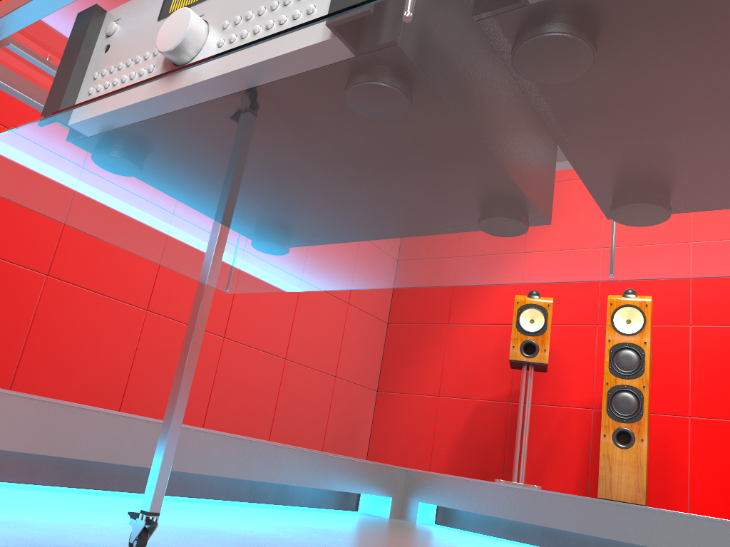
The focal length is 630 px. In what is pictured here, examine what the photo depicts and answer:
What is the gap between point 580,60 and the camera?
41 cm

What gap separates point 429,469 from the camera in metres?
4.07

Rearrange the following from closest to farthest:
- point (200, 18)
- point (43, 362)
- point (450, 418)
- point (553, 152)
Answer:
point (553, 152) → point (200, 18) → point (43, 362) → point (450, 418)

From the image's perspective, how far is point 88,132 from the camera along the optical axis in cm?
63

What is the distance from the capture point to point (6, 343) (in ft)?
8.07

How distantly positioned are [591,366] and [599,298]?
1.37 ft

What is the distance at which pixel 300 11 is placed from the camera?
492mm

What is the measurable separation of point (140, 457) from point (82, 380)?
0.86 meters

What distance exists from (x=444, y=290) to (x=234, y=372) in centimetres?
170

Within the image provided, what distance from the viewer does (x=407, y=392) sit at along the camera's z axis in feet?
14.3

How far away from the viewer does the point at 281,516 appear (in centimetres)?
227

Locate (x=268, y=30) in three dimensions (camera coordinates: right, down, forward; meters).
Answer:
(-0.08, -0.19, 0.51)

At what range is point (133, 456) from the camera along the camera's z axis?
199 centimetres

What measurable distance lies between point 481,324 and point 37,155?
372 centimetres

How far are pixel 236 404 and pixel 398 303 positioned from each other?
163 cm

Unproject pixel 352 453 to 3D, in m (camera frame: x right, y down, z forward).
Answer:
(-0.08, 1.21, 4.23)

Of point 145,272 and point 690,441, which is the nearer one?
point 145,272

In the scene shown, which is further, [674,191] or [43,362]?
[43,362]

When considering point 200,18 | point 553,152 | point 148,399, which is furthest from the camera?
point 148,399

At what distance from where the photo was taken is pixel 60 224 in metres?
2.66

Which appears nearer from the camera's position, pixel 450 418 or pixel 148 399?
pixel 148 399

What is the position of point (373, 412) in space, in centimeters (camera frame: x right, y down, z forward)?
(6, 98, 447)

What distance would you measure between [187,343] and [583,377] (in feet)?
9.99
